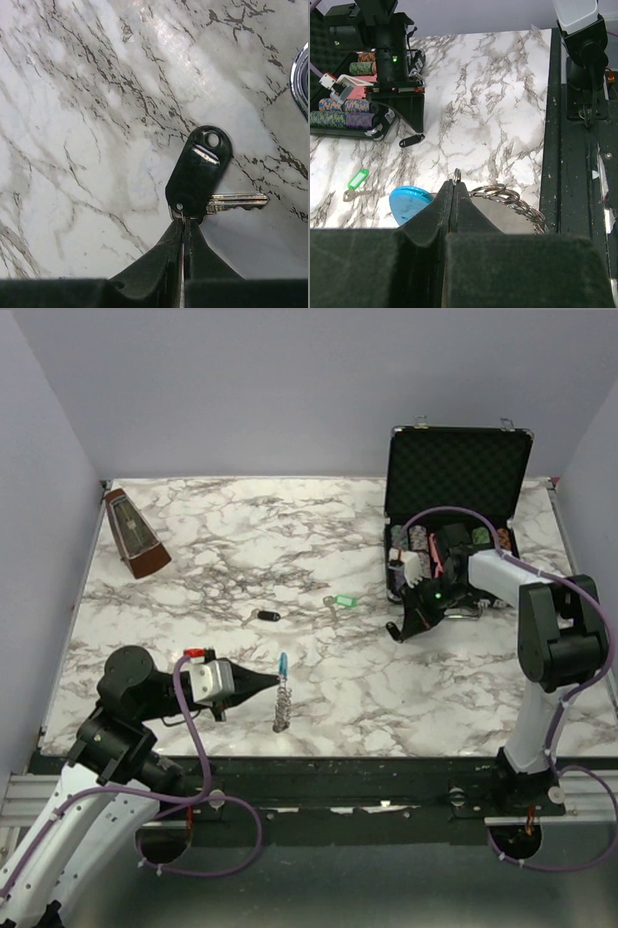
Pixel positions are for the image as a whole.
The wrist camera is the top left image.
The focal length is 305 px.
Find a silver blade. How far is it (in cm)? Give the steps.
Position in the image: (238, 203)
Opposite edges: (206, 205), (268, 197)
Apparent span = sqrt((268 - 206)^2 + (205 - 197)^2) = 63 px
Actual span: about 3.0 cm
Distance from the camera = focal length * actual span / apparent span = 305 * 3.0 / 63 = 14.5 cm
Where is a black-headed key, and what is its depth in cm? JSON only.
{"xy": [199, 172], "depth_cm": 14.4}
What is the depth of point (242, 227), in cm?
14.8
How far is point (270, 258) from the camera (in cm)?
14.8
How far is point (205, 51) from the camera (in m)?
0.127
